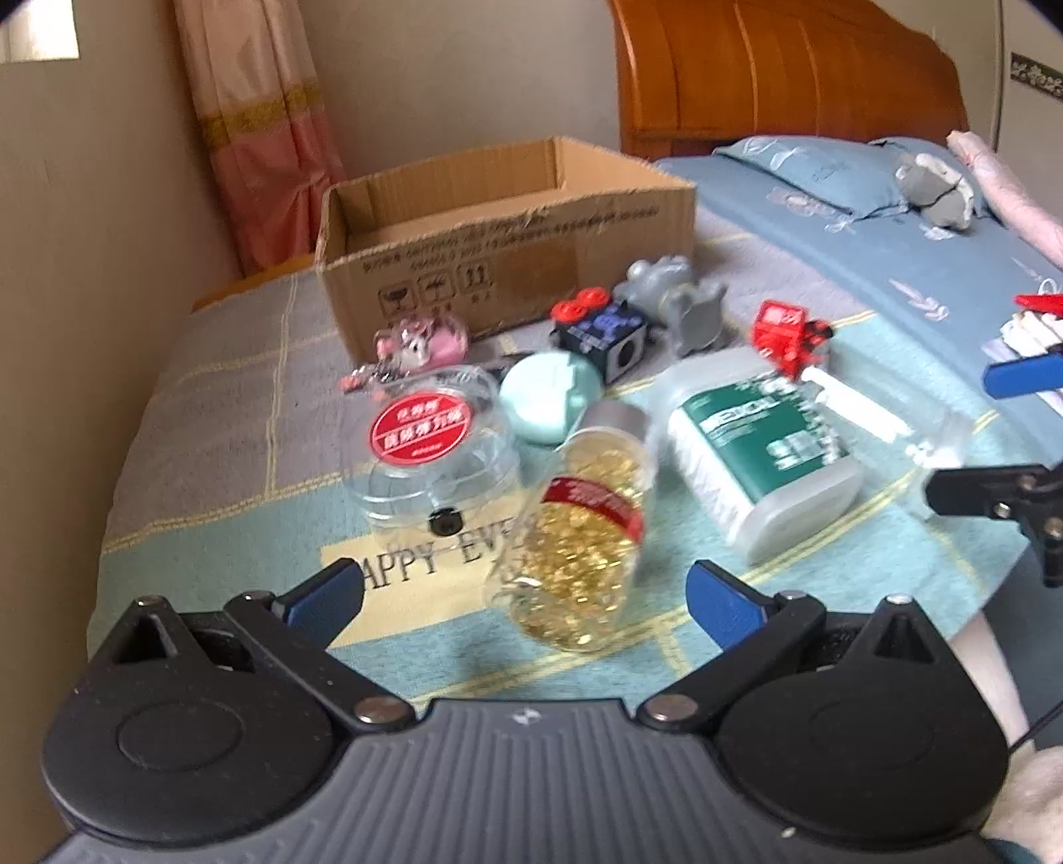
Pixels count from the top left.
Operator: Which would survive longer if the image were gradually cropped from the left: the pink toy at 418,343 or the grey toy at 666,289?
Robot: the grey toy
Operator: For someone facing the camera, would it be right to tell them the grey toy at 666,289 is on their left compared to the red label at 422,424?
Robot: yes
